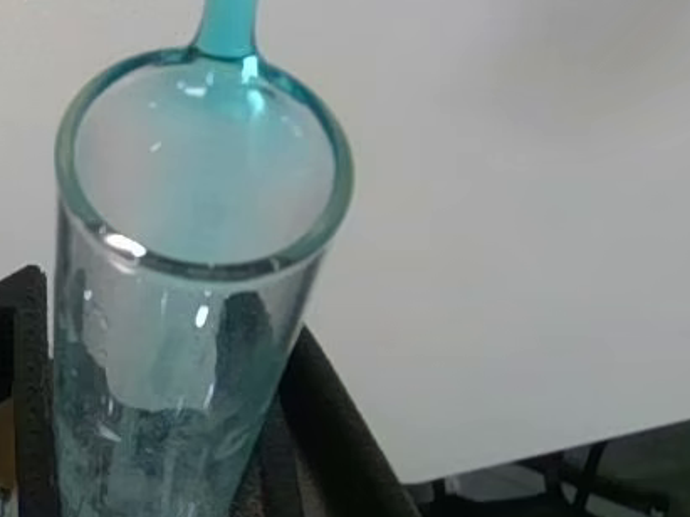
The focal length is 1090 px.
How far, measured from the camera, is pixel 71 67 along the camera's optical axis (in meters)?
0.253

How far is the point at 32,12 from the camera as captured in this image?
237mm

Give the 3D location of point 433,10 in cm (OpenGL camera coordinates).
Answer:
(1.4, 4.5, -21.2)

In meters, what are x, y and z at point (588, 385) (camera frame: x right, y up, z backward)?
(0.069, -0.039, -0.351)

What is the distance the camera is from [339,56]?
22.9 cm

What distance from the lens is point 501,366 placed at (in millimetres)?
353

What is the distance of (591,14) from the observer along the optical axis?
0.206 meters

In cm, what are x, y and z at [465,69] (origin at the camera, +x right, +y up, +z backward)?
(2.1, 3.6, -22.5)

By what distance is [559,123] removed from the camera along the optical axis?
0.770 feet

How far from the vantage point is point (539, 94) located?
0.229 meters

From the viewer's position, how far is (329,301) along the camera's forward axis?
338 mm

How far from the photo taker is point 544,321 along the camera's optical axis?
1.040ft
